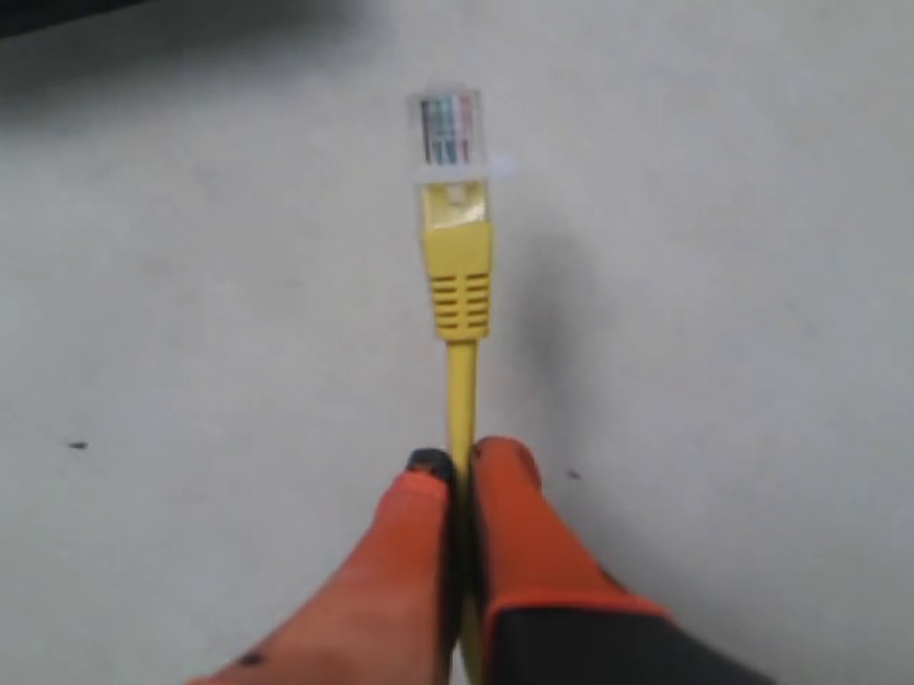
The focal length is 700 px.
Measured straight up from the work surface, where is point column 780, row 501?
Approximately 0.0 centimetres
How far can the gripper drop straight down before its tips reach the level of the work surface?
Approximately 3.5 centimetres
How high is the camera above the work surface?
Approximately 14.8 centimetres
